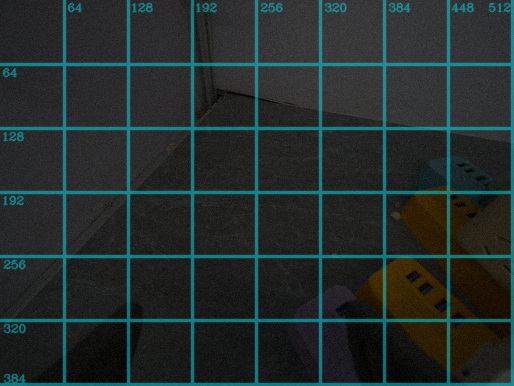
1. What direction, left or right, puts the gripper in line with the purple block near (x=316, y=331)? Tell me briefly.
Looks like right.
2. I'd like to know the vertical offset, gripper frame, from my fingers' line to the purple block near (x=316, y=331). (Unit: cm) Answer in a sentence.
Jog 5.4 centimetres down.
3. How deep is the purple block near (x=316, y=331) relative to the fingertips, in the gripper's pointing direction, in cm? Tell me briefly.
Around 2.6 centimetres to go.
